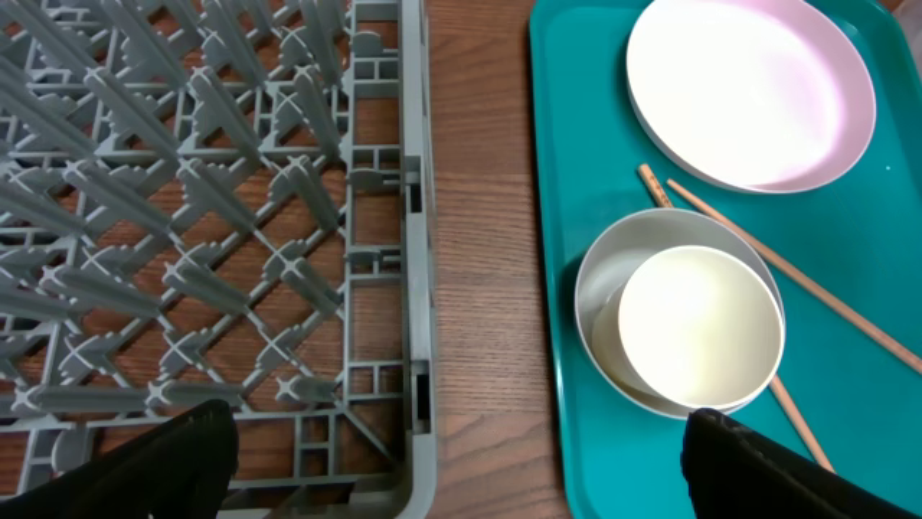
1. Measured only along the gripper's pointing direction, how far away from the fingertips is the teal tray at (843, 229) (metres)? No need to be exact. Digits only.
0.24
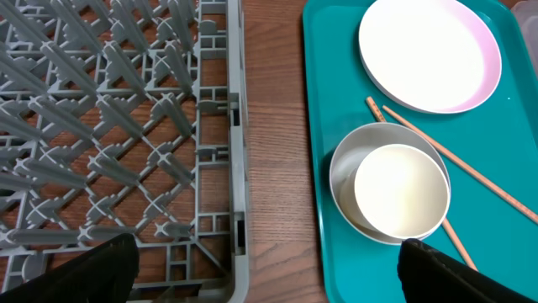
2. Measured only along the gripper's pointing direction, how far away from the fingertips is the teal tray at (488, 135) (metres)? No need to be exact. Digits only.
0.24
